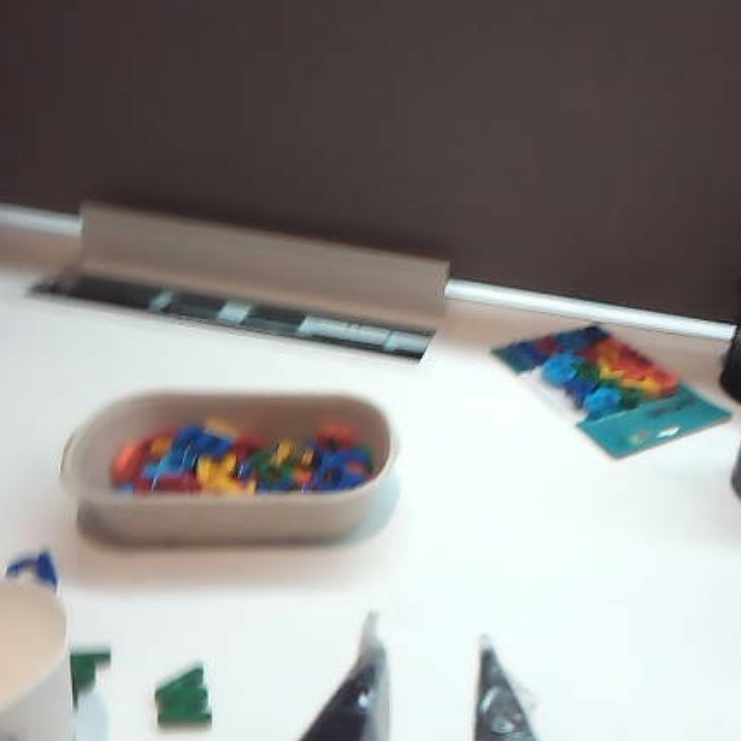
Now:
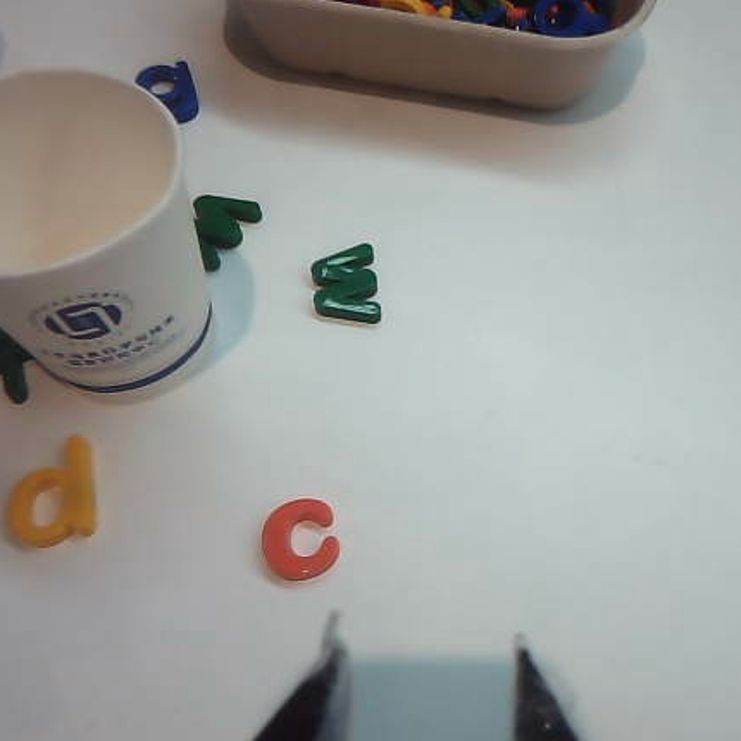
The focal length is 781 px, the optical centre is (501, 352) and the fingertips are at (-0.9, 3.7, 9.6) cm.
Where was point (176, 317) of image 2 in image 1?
out of view
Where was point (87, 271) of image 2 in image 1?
out of view
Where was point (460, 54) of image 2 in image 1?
[264, 514]
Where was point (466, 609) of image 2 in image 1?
out of view
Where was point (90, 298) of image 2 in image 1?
out of view
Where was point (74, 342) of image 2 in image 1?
out of view
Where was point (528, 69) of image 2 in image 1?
[315, 517]
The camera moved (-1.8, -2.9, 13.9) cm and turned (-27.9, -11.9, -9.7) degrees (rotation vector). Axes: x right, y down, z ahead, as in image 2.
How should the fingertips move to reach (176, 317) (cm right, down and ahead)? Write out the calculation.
Match in image 1: out of view, so can't triangulate
Estimated depth ≈ 23.8 cm
Right of the camera = (x − centre x) × depth ÷ focal length = (176 − 501) × 23.8 ÷ 781 = -9.9 cm
Down from the camera = (y − centre y) × depth ÷ focal length = (317 − 352) × 23.8 ÷ 781 = -1.1 cm
Offset = (right, down, depth) − fingertips = (-9.9, -1.1, 23.8) − (-0.9, 3.7, 9.6) = (-9.0, -4.8, 14.2) cm
Between the fingers? no
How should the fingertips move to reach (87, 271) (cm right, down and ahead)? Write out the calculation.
Match in image 1: out of view, so can't triangulate
Estimated depth ≈ 19.3 cm
Right of the camera = (x − centre x) × depth ÷ focal length = (87 − 501) × 19.3 ÷ 781 = -10.2 cm
Down from the camera = (y − centre y) × depth ÷ focal length = (271 − 352) × 19.3 ÷ 781 = -2.0 cm
Offset = (right, down, depth) − fingertips = (-10.2, -2.0, 19.3) − (-0.9, 3.7, 9.6) = (-9.3, -5.7, 9.7) cm
Between the fingers? no
